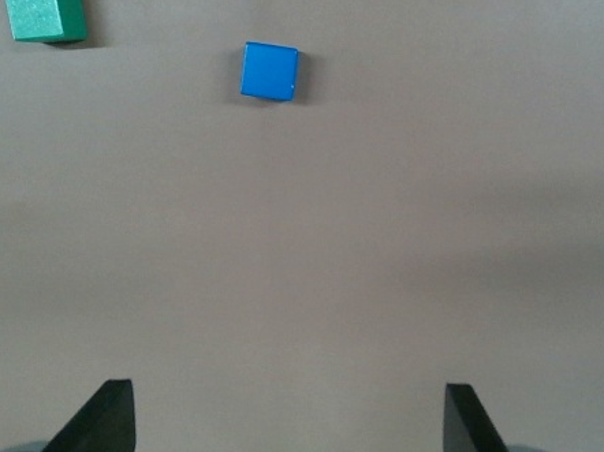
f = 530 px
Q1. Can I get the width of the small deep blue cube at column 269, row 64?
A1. 5.0cm or so.

